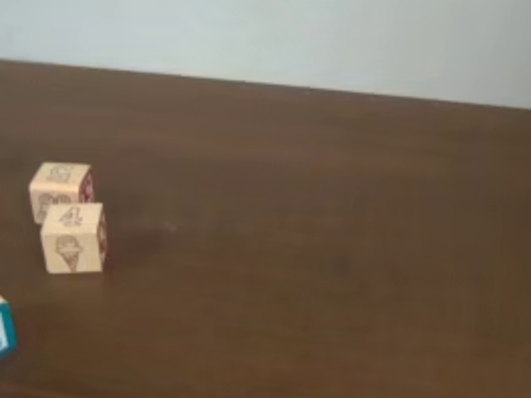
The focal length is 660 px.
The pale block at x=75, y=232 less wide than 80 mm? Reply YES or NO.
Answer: YES
